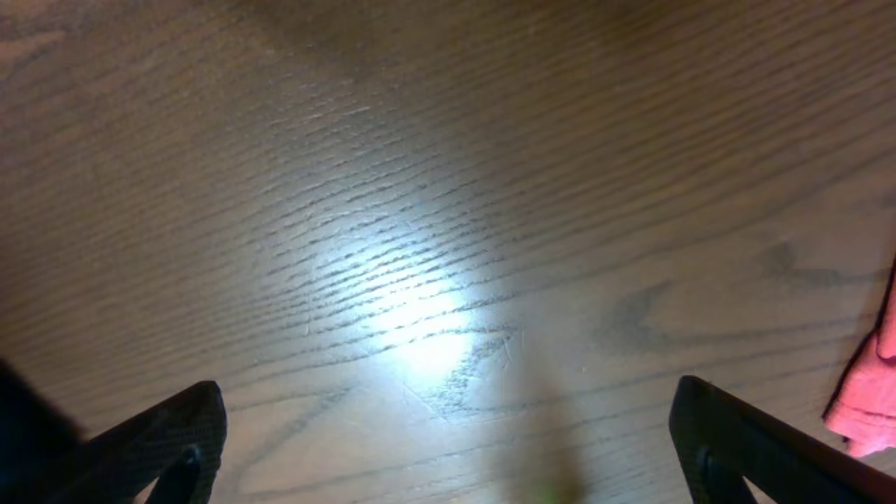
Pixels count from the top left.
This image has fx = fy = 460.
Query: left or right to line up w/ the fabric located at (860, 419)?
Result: right
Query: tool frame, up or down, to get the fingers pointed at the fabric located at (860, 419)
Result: down
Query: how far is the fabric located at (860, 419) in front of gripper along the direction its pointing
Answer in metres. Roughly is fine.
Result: 0.11
